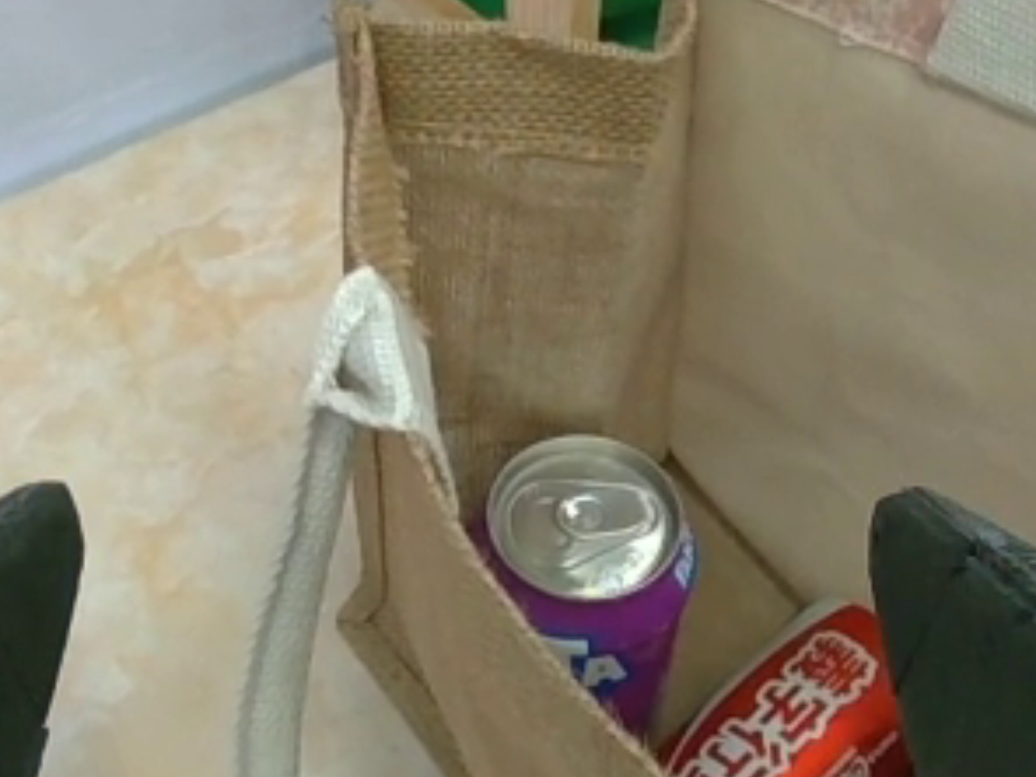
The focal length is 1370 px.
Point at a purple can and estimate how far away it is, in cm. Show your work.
Pixel: (593, 540)
Opposite edges: (522, 452), (671, 642)
Apparent span = sqrt((671 - 522)**2 + (642 - 452)**2) = 241 px
Actual span ~ 6.6 cm
Distance from the camera = focal length * actual span / apparent span = 1370 * 6.6 / 241 = 37.5 cm
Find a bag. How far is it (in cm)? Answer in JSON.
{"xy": [918, 222], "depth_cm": 34.8}
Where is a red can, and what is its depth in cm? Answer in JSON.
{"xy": [792, 764], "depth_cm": 37.9}
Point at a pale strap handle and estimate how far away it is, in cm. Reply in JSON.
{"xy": [372, 379], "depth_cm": 22.5}
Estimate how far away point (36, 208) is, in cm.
63.3
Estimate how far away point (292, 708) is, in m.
0.265
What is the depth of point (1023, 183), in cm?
32.0
